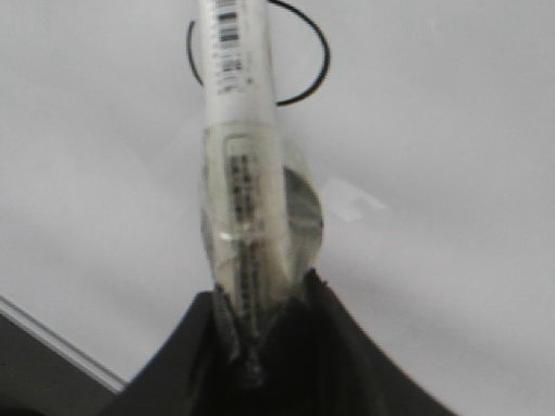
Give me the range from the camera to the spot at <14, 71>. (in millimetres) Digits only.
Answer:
233
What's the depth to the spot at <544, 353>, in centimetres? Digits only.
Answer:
19.4
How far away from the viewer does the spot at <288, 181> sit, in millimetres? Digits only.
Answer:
113
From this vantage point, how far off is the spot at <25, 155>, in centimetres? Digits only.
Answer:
26.1
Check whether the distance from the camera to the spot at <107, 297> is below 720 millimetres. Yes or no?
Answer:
yes
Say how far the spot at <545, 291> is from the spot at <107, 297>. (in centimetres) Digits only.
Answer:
21.8
